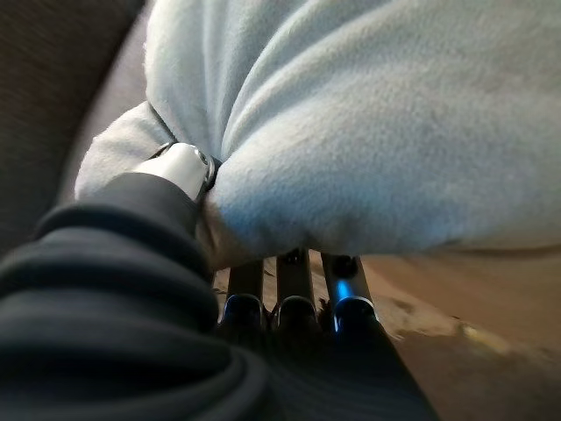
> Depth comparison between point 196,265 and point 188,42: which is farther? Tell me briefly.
Depth comparison of point 196,265 and point 188,42: the farther is point 188,42.
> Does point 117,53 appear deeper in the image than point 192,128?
yes
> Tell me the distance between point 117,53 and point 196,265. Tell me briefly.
A string stretched from point 117,53 to point 196,265 would measure 50.1 centimetres.
